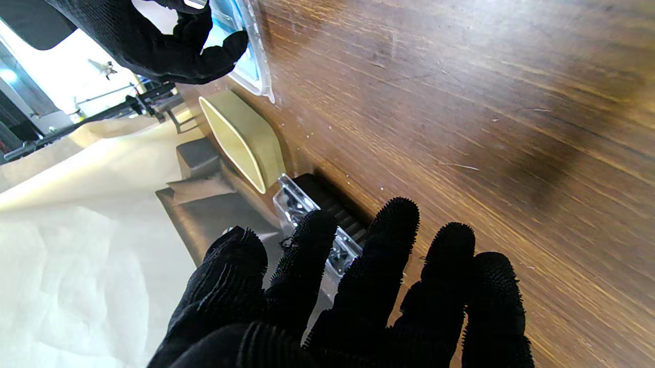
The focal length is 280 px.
- Looking at this photo, what's the depth of point [18, 300] in cm? Digits only.
= 59.4
- please estimate depth for point [608, 140]
Give it in cm. Digits only.
= 9.5
- Who's farther from the camera here, point [533, 262] or point [181, 200]?
= point [181, 200]
- Who's closer to the camera, point [128, 213] or point [587, 40]?
= point [587, 40]
- Quick one: depth of point [412, 334] in cm? Digits only.
= 9.2
- Could you work out the distance between point [412, 334] and point [18, 300] in cm? Digits only.
= 87.1
